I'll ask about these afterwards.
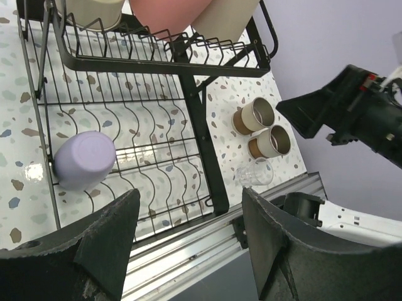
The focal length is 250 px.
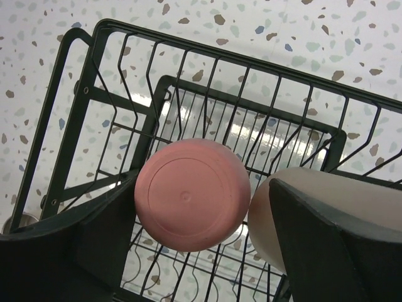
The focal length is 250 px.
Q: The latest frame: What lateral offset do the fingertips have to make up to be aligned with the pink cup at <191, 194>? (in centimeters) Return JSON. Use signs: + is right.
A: {"right_cm": -0.5}
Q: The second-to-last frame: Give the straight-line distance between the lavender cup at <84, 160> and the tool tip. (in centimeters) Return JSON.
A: {"answer_cm": 19.9}
